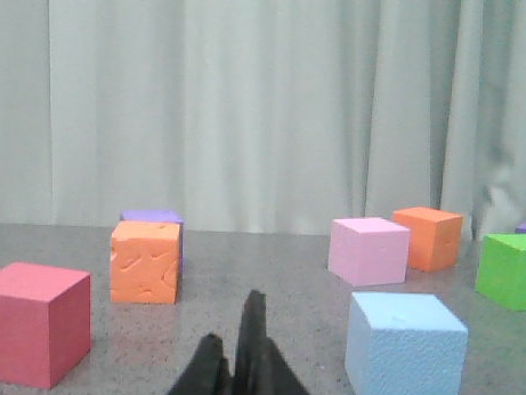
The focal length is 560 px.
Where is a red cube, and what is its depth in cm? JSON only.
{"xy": [27, 311], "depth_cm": 35.4}
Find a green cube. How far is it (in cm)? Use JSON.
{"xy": [524, 273], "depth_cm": 53.8}
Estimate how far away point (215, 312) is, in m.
0.505
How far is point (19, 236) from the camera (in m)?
0.716
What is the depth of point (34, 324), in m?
0.355
